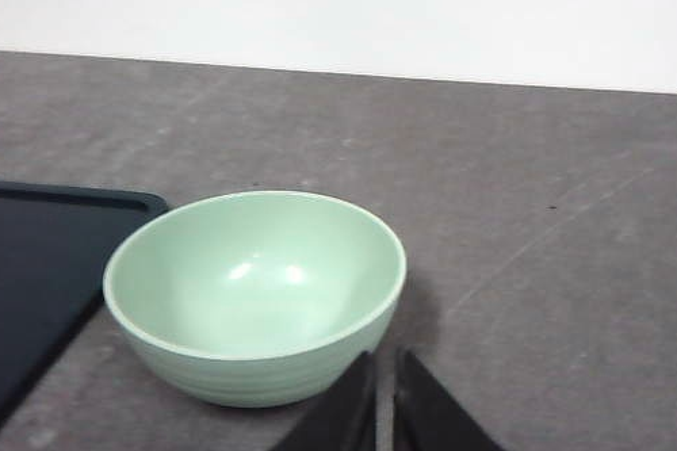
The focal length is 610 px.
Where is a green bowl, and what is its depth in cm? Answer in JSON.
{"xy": [247, 295], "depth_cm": 34.9}
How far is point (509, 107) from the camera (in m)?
0.64
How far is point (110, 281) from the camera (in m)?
0.27
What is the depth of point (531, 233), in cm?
42.2
